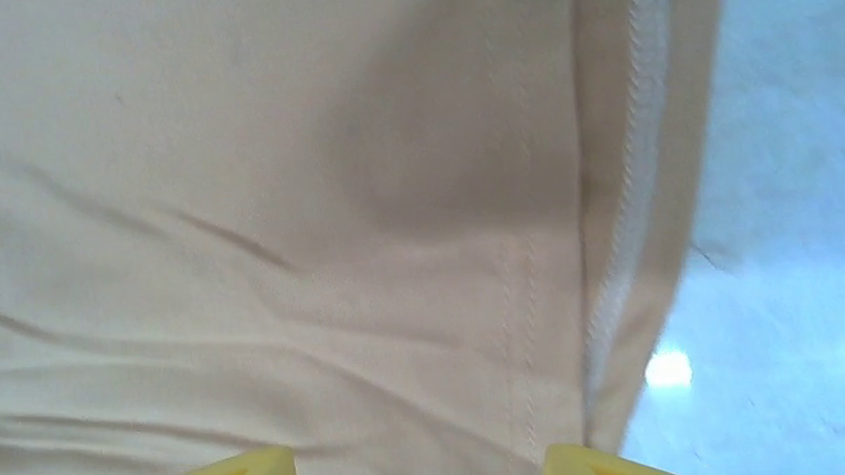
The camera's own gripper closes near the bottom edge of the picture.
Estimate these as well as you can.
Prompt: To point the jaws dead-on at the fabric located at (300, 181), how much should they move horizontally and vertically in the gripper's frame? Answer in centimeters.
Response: Left: 2.8 cm; up: 3.2 cm.

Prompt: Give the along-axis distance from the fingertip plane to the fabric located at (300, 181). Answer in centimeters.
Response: 6.0 cm.

